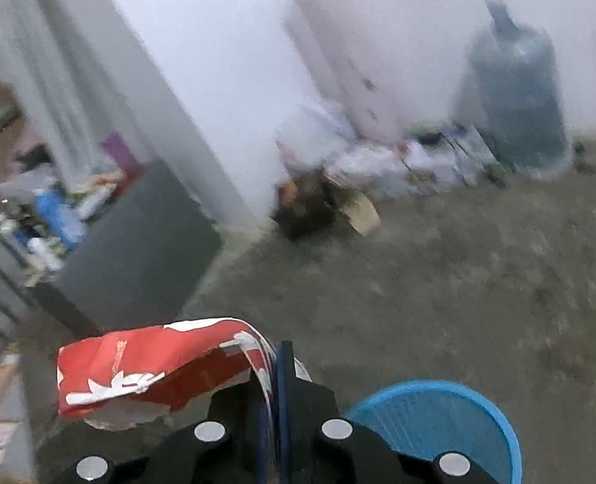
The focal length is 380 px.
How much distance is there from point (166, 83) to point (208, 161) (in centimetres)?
30.6

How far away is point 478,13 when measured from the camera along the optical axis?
0.90m

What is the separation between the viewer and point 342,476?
2.69 inches

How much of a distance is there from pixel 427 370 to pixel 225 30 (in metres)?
1.20

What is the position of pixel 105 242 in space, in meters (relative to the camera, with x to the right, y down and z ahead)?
(-0.544, -0.006, 0.975)

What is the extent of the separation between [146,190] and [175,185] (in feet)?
0.41

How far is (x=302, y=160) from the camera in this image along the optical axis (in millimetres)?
1304

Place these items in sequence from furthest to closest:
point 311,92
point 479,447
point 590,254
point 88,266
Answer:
point 311,92 → point 88,266 → point 590,254 → point 479,447

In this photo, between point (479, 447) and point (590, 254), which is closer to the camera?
point (479, 447)

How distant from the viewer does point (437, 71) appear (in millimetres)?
1117

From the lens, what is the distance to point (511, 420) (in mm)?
521

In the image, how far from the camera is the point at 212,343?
104mm

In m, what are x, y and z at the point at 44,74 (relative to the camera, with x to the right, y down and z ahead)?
(-0.901, -0.629, 1.052)

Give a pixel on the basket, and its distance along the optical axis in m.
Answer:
(450, 423), 0.435 m

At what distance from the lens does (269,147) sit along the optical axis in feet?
4.41

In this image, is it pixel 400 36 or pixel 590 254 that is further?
pixel 400 36

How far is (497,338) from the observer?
655mm

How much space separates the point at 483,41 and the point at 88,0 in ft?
3.91
